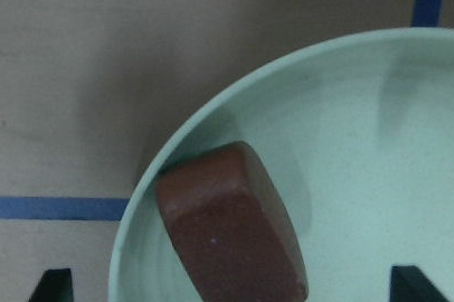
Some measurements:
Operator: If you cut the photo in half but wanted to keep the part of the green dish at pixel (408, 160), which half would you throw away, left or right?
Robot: Left
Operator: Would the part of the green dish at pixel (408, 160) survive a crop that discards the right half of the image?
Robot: No
